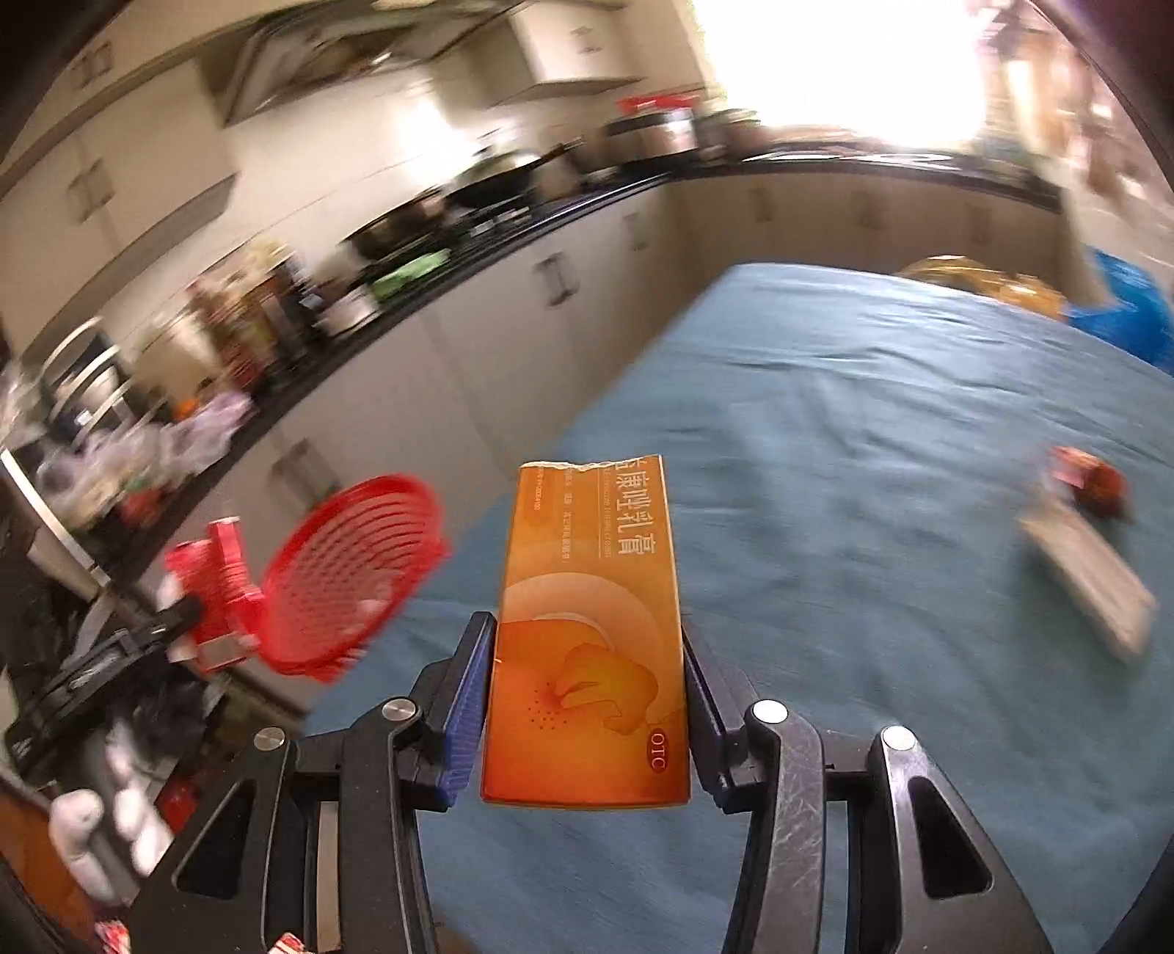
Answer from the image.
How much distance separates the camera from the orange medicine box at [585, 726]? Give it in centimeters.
Measured from the camera, the orange medicine box at [585, 726] is 9.5 cm away.
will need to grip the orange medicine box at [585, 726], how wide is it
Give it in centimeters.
A gripper closing on the orange medicine box at [585, 726] needs an opening of about 4.6 cm.
